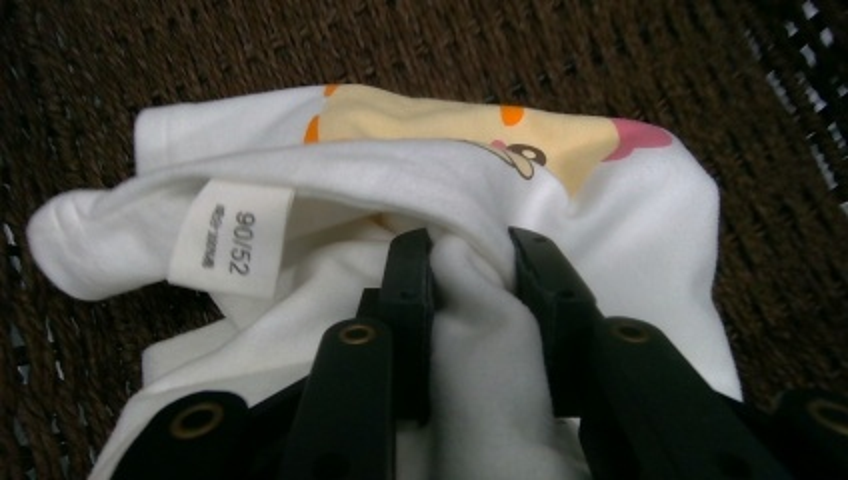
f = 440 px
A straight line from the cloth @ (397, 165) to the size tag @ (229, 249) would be five centimetres long.
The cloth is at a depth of eleven centimetres.
